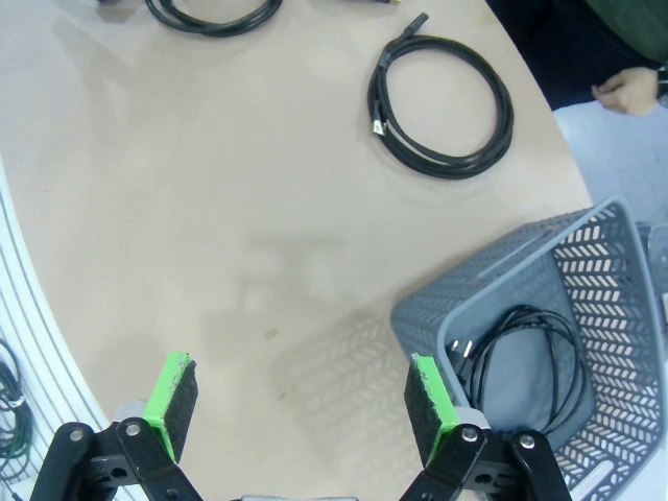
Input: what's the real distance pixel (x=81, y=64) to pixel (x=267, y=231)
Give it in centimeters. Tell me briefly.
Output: The direct distance between pixel (x=81, y=64) and pixel (x=267, y=231) works out to 27.6 centimetres.
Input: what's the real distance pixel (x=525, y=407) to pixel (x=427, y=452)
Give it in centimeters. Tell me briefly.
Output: The direct distance between pixel (x=525, y=407) and pixel (x=427, y=452) works out to 35.3 centimetres.
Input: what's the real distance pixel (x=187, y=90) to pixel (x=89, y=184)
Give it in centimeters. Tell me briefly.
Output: The direct distance between pixel (x=187, y=90) and pixel (x=89, y=184) works out to 12.9 centimetres.
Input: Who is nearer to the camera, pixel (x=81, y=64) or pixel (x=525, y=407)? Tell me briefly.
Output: Depth-wise, of pixel (x=81, y=64) and pixel (x=525, y=407), the nearer is pixel (x=81, y=64).
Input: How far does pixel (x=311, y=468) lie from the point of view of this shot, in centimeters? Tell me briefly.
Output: Pixel (x=311, y=468) appears at a camera distance of 33.3 centimetres.
